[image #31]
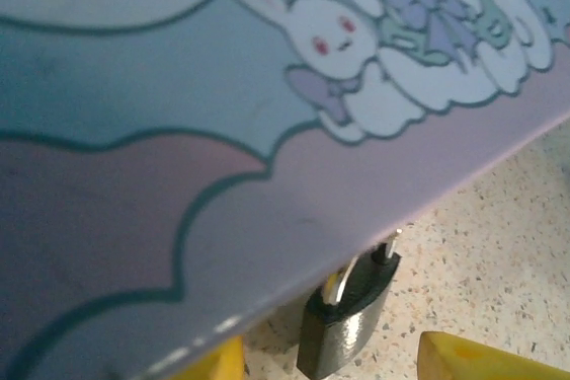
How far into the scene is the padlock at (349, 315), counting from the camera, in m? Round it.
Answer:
It's about 0.09 meters away.
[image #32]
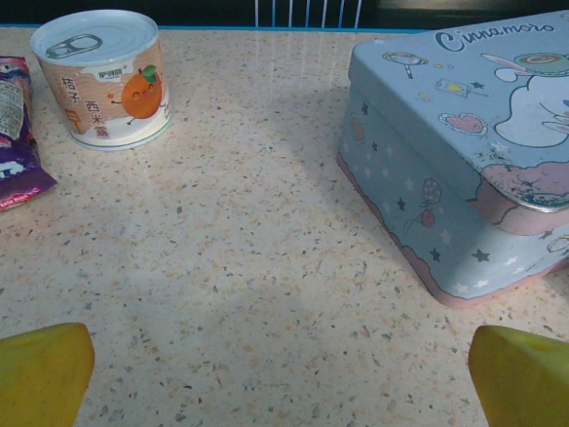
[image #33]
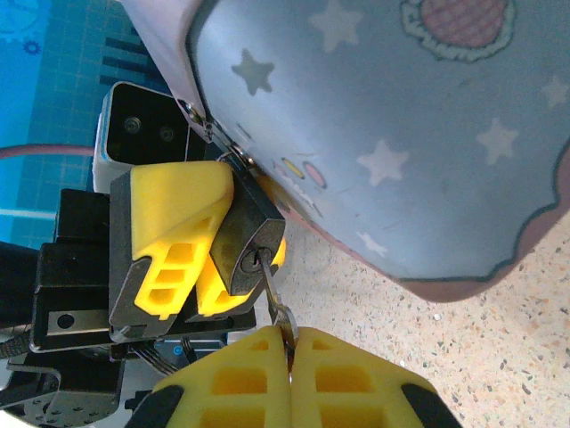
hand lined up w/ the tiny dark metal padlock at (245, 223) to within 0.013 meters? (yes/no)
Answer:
no
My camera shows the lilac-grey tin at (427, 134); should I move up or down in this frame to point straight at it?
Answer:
Up, as the camera sees it.
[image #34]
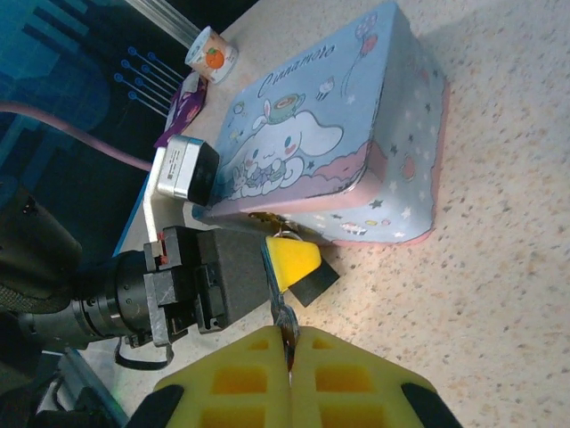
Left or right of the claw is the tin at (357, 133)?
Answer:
Confirmed: right.
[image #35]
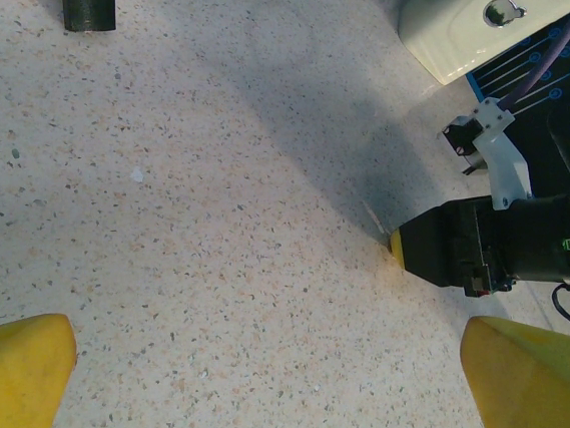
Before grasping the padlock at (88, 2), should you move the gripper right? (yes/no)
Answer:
no
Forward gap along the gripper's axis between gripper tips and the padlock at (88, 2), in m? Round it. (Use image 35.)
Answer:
Looks like 0.20 meters.
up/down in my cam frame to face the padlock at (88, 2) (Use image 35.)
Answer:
Up.
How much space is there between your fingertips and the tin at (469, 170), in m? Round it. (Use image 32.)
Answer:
Estimated at 0.10 meters.
